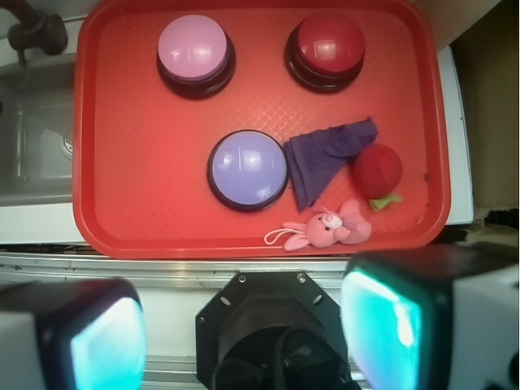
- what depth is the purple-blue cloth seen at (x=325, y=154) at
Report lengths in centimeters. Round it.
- ~28 cm
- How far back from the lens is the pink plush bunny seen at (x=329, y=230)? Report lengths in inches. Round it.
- ~10 in
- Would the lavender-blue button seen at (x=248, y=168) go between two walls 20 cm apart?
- yes
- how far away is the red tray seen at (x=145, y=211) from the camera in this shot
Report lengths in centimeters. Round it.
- ~29 cm
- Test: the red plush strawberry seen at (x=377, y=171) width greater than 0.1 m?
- no
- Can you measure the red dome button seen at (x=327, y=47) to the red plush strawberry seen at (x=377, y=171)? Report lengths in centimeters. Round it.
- ~14 cm
